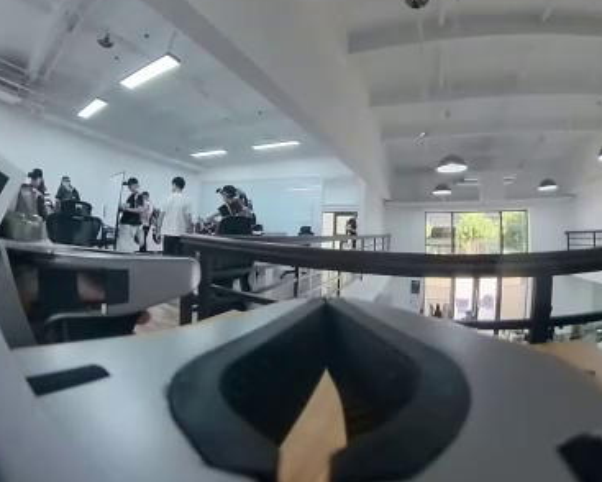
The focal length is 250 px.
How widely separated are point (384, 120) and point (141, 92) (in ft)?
16.928

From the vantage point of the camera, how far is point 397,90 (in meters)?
3.746

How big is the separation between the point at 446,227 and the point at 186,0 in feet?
20.771

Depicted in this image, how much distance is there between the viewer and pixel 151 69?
103.05 inches

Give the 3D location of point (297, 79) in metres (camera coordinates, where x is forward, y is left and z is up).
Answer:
(1.876, 0.054, 1.405)

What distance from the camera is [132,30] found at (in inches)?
91.33

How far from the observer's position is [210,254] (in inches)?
47.22

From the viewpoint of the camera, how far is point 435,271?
2.488 feet

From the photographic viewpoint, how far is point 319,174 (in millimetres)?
5568

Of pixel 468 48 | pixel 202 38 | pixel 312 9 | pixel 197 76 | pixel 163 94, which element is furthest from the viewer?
pixel 163 94

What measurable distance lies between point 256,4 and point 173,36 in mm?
2302

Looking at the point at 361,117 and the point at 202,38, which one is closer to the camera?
the point at 202,38

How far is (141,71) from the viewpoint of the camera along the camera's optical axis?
8.678ft

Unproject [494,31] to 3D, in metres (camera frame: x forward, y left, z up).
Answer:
(1.807, -2.409, 2.466)

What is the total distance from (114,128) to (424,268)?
7096 millimetres

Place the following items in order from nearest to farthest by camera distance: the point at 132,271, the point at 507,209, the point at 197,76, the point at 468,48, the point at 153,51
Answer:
1. the point at 132,271
2. the point at 468,48
3. the point at 153,51
4. the point at 197,76
5. the point at 507,209

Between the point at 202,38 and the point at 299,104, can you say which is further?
the point at 299,104

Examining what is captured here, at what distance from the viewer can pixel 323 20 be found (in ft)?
6.889

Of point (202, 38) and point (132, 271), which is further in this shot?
point (202, 38)

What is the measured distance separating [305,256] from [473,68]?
413.7cm

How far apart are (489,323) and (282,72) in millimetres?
2044

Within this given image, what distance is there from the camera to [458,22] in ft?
6.468

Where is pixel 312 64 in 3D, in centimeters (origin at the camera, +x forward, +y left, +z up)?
(206.5, -8.6, 174.3)
